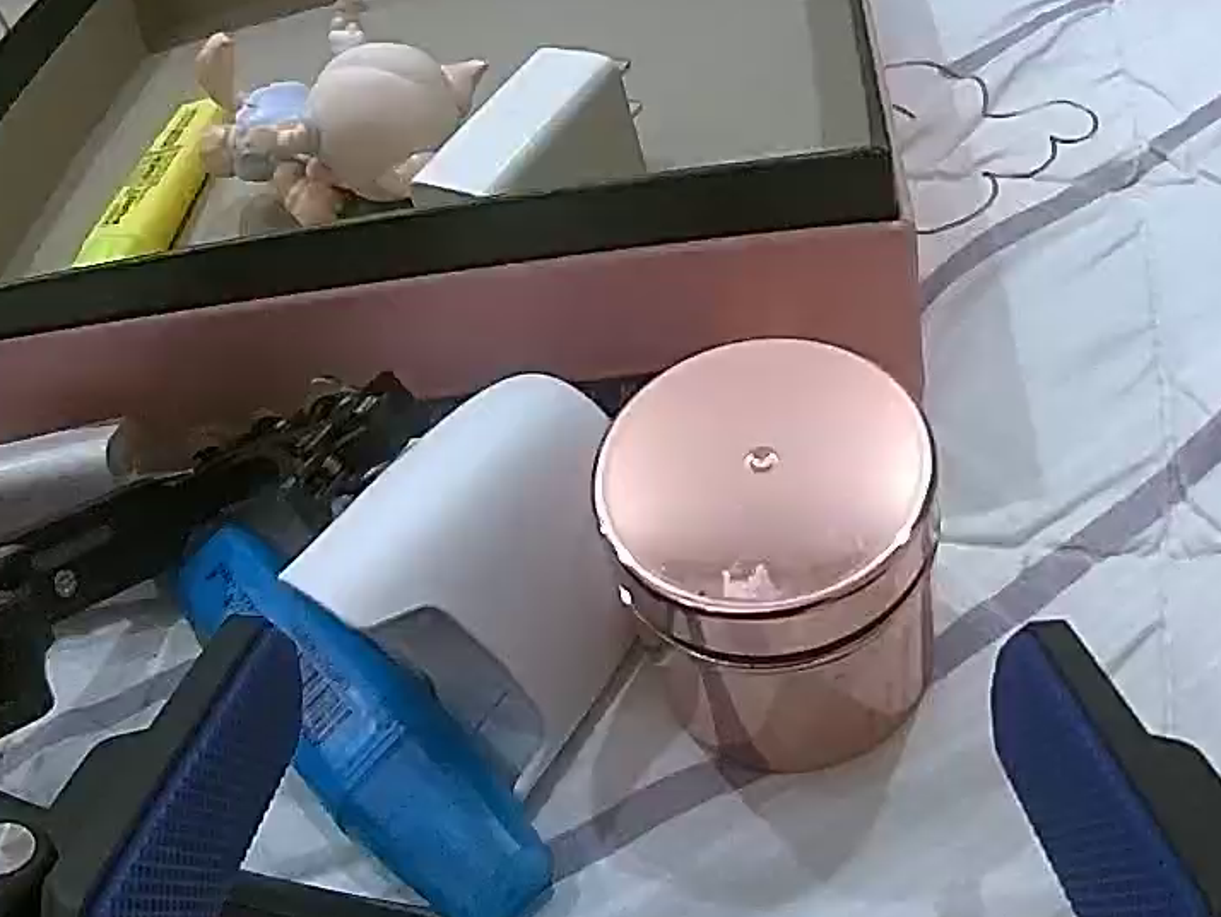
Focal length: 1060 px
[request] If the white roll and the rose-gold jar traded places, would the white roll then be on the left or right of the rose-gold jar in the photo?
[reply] right
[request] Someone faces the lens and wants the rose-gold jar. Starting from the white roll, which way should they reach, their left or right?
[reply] left
